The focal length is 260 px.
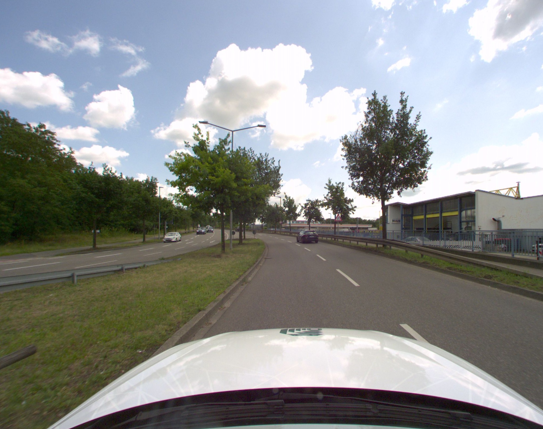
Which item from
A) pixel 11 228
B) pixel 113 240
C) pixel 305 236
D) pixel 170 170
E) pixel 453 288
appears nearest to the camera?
pixel 453 288

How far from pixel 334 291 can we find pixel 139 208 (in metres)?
35.4

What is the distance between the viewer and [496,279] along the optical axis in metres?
5.84

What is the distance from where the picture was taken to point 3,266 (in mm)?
15589

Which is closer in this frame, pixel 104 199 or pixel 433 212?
pixel 104 199

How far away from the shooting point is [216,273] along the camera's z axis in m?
8.59

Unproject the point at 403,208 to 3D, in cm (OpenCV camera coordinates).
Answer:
(1966, -95, 3664)

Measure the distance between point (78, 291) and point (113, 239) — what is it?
3793 cm

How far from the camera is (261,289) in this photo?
6.63 metres

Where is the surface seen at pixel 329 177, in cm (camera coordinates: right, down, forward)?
(668, -409, 2889)

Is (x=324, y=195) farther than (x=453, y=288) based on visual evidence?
Yes

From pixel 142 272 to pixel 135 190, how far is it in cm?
3150

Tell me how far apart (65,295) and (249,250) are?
11.8 meters

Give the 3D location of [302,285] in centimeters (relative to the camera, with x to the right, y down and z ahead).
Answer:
(87, 192, 687)

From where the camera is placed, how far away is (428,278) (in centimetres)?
696

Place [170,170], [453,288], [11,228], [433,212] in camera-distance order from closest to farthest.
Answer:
[453,288] → [170,170] → [11,228] → [433,212]

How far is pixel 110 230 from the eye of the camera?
154 ft

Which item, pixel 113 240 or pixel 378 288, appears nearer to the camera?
pixel 378 288

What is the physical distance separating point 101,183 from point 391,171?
24732 millimetres

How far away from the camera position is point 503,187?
27157 mm

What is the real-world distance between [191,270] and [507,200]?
32.0 meters

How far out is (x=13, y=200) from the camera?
30.9 metres

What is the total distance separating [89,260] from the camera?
1674 centimetres
